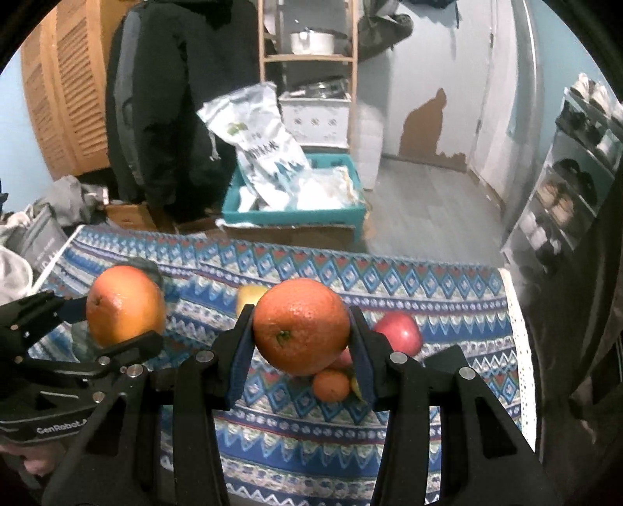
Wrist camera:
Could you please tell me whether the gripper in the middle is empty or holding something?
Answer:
It is holding an orange fruit between its two black fingers.
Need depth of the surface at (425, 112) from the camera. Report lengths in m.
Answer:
Roughly 1.221 m from the viewpoint.
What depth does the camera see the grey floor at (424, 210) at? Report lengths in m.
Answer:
That's 1.116 m.
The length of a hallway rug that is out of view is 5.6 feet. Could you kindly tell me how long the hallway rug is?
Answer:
The hallway rug is 5.6 feet long.
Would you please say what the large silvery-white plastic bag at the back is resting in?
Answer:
The bag is resting in a teal bin.
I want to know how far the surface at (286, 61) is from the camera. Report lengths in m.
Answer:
About 0.772 m.
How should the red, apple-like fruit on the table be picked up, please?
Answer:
Gently, to avoid bruising it.
